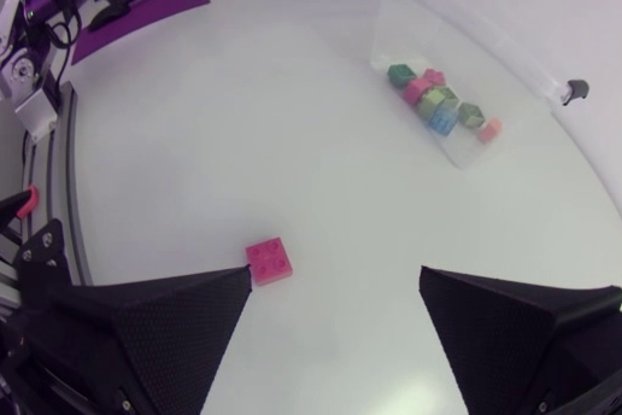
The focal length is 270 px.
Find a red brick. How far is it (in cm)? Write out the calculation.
Pixel: (269, 261)
Endpoints: (261, 241), (274, 280)
Span in the image = sqrt((274 - 261)**2 + (280 - 241)**2) = 41 px
Actual span ~ 3.4 cm
Depth = focal length * actual span / span in the image = 270 * 3.4 / 41 = 22.4 cm
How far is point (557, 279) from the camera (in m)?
0.28
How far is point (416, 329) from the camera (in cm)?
22.8
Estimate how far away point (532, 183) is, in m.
0.35
